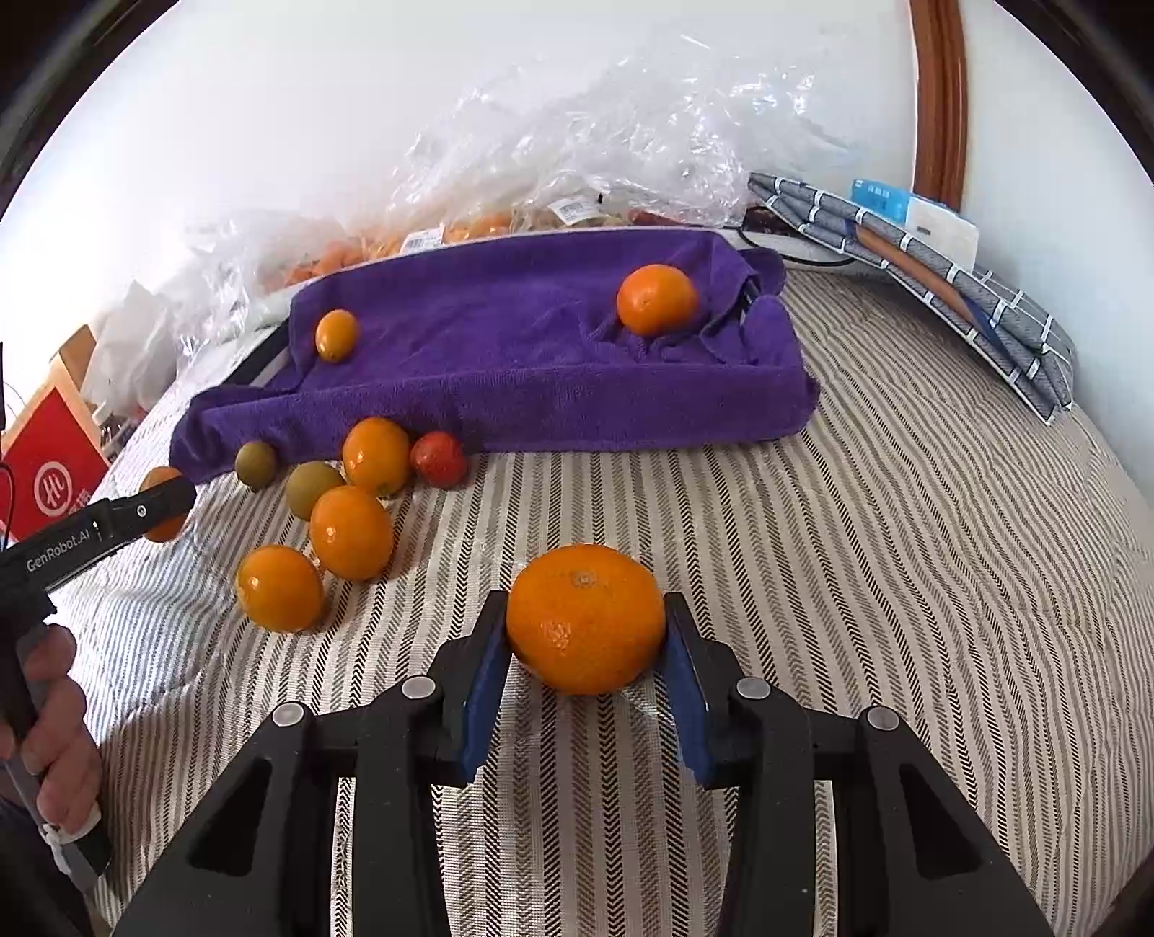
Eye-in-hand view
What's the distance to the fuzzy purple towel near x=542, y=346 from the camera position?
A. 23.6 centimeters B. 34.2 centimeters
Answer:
A
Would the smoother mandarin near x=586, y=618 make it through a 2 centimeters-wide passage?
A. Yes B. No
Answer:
B
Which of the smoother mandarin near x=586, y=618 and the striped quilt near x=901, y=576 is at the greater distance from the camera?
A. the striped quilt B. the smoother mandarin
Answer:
A
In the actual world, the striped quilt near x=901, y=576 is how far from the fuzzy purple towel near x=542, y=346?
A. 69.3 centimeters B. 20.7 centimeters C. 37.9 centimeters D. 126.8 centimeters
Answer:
B
